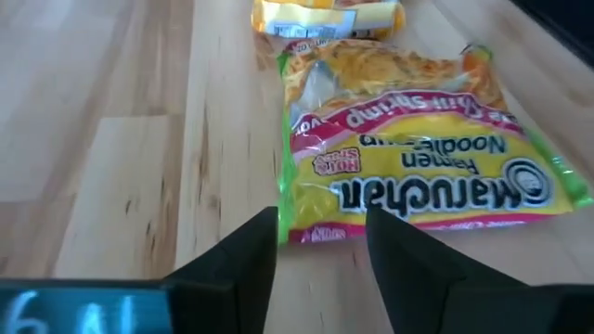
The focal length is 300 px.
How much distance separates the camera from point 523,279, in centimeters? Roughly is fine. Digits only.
13
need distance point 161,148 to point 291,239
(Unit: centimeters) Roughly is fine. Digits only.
8
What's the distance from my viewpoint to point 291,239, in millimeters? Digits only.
120
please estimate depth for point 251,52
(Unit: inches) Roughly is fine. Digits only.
8
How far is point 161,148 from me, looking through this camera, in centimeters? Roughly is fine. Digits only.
15
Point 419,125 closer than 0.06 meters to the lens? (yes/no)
no
